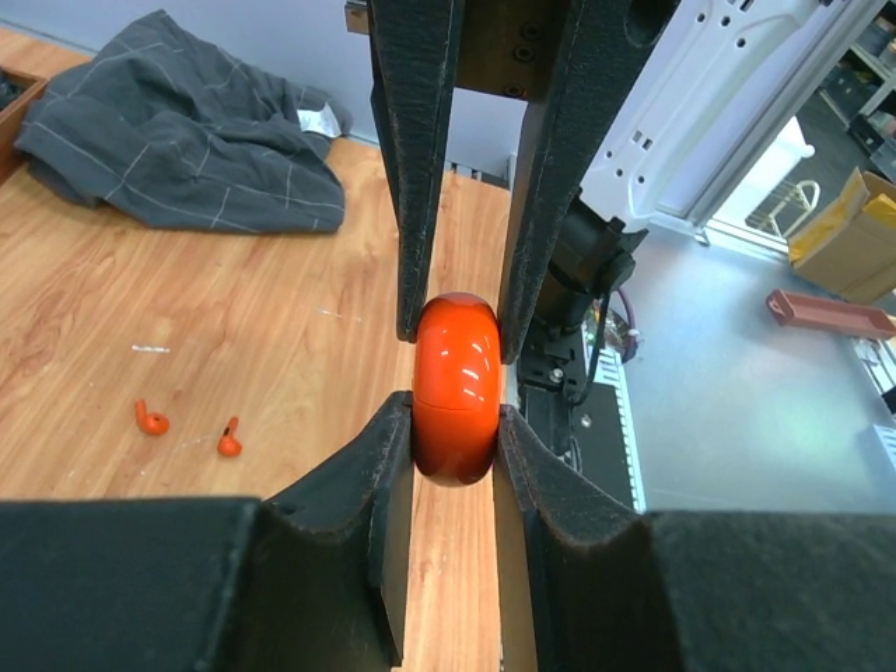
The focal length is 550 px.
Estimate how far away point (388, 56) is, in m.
0.104
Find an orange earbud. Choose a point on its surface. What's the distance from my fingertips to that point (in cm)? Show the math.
Where the fingertips would meet: pixel (453, 409), depth ~ 14.9 cm
Orange earbud: pixel (154, 423), depth ~ 37.6 cm
Ahead = object depth - fingertip depth = 37.6 - 14.9 = 22.7 cm
Right of the fingertips ~ -20.8 cm
Down from the fingertips ~ 3.9 cm
Total distance = sqrt(ahead**2 + right**2 + down**2) = sqrt(22.7**2 + (-20.8)**2 + 3.9**2) = 31.0 cm
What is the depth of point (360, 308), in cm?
51.4
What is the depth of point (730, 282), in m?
0.750
